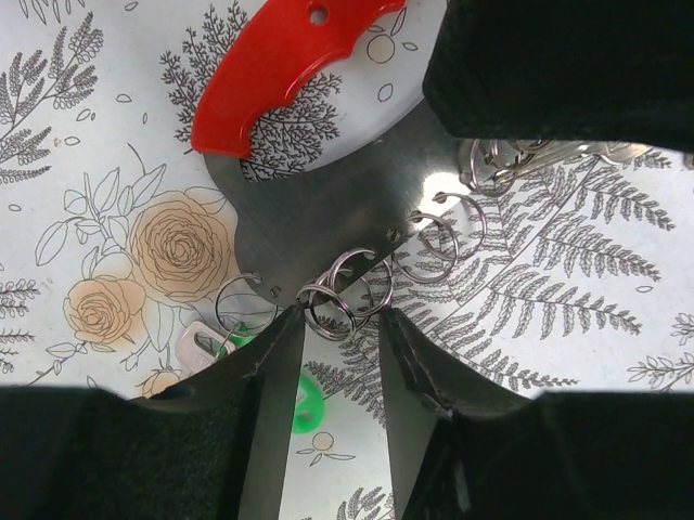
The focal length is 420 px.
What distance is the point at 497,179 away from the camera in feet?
0.467

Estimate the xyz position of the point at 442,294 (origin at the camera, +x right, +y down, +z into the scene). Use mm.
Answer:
(33, 10, 151)

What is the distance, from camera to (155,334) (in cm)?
16.0

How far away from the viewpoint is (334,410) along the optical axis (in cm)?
16.1

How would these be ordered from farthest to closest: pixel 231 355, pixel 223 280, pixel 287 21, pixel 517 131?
pixel 223 280 → pixel 287 21 → pixel 231 355 → pixel 517 131

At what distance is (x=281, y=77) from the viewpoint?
136mm

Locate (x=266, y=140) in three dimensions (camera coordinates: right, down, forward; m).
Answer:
(-0.029, -0.043, 0.145)

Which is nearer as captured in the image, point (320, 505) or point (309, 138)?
point (309, 138)

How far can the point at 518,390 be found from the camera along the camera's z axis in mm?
155

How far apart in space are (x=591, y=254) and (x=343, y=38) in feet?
0.363

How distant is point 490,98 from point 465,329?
0.347ft

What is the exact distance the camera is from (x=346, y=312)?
0.151m

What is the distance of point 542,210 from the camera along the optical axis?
0.470 ft

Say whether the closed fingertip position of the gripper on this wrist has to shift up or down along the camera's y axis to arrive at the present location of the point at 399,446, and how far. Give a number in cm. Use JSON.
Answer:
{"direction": "down", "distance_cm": 2.7}

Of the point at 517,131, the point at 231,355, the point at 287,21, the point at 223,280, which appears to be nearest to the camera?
the point at 517,131

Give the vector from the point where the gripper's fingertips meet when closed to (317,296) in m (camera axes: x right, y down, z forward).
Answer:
(-0.008, -0.008, 0.001)

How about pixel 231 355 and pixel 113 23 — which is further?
pixel 113 23

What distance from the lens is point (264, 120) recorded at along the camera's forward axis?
0.144 meters

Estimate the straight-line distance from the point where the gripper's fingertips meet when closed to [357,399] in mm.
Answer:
34

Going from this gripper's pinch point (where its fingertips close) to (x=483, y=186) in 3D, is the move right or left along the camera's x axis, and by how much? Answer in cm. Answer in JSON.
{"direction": "right", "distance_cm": 4.9}

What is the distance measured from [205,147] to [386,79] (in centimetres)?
6.5

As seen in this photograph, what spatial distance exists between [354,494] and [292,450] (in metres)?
0.031

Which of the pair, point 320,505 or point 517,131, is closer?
point 517,131

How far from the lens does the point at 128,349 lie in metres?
0.162

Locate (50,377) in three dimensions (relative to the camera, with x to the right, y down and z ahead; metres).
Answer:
(-0.119, 0.045, 0.166)

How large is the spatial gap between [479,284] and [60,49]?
0.547ft
